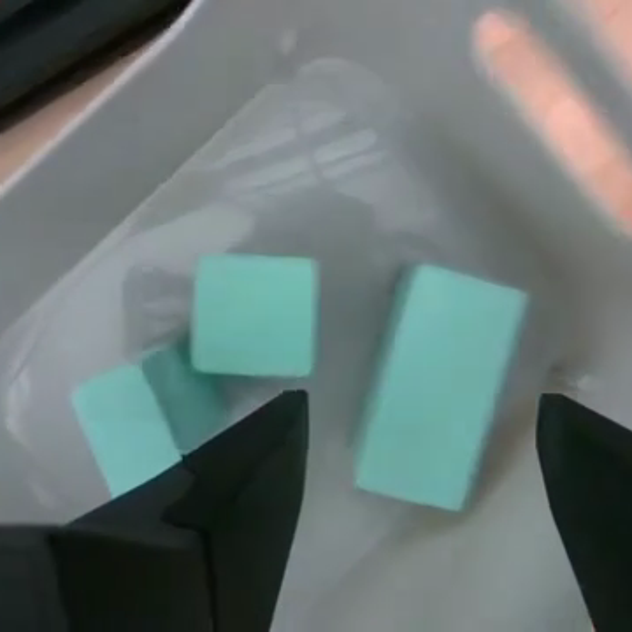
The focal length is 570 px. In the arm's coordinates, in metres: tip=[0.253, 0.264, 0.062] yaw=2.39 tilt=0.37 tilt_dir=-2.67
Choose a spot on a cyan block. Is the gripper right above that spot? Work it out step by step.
Cyan block: at (459, 313)
Spot straight below the gripper: (408, 407)
Gap right in the image ≈ 0.011 m
Gap up in the image ≈ 0.021 m
Image right, in the arm's axes = (cos(yaw), sin(yaw)) = (cos(2.39), sin(2.39)) = (-0.731, 0.683)
Image up, in the arm's axes = (-sin(yaw), cos(yaw)) = (-0.683, -0.731)
Move = gap right × image right + gap up × image up = 0.011 × (-0.731, 0.683) + 0.021 × (-0.683, -0.731) = (-0.022, -0.008) m
Goal = tip + move = (0.253, 0.264) + (-0.022, -0.008) = (0.231, 0.256) m
Distance to move = √((-0.022)² + (-0.008)²) = 0.023 m
Lined up (within 0.02 m)? 0.023 ≥ 0.02, so no
